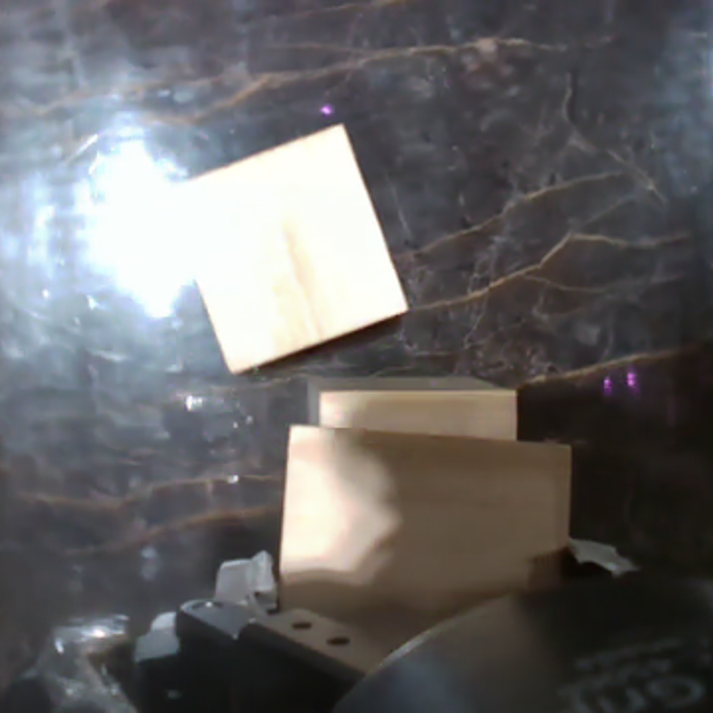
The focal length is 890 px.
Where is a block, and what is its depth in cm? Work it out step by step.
Pixel: (294, 266)
Opposite edges: (253, 158), (320, 342)
Size in pixels = √((320 - 253)² + (342 - 158)²) = 196 px
Actual size ≈ 5.9 cm
Distance = focal length · actual size / size in pixels = 890 · 5.9 / 196 = 26.8 cm
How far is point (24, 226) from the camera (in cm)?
32.7
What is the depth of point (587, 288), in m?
0.330
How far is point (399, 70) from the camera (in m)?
0.326
